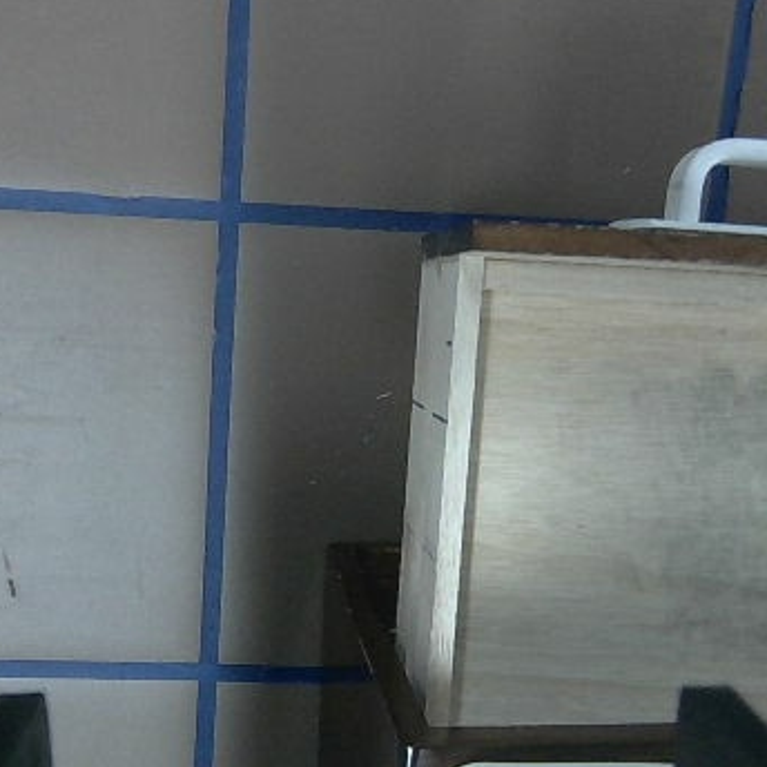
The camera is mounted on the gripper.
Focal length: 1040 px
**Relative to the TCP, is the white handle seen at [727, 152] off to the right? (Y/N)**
Y.

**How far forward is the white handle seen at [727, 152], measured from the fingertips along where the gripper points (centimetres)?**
Roughly 22.5 centimetres.

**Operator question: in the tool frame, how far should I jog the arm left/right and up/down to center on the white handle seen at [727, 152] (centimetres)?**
Right 13.4 centimetres, up 9.5 centimetres.

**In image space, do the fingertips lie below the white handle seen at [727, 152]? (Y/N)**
Y.

